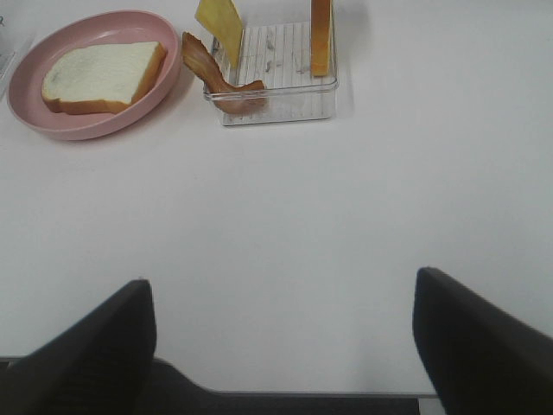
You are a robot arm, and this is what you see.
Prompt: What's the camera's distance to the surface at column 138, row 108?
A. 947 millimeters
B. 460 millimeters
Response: B

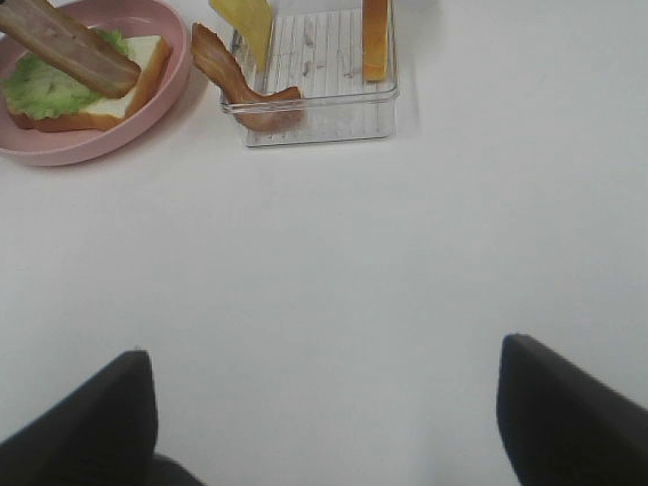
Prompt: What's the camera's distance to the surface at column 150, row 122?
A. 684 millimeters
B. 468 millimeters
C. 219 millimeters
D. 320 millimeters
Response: B

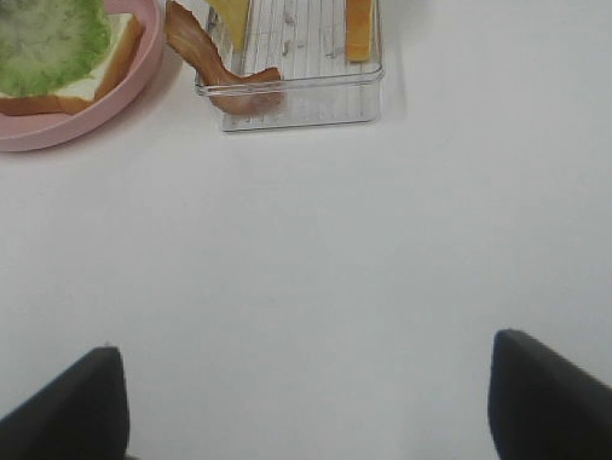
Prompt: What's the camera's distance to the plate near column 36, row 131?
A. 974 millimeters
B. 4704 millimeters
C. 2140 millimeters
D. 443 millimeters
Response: D

